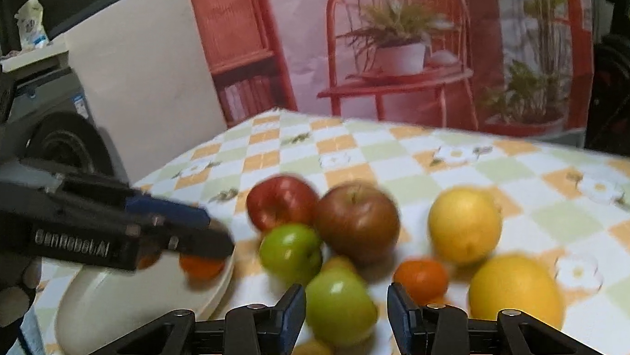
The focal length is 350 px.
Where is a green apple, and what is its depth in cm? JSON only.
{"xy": [340, 312], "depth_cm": 18.6}
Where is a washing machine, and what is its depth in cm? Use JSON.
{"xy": [58, 132], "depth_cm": 84.6}
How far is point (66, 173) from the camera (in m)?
0.170
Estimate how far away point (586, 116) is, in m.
1.019
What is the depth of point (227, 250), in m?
0.189
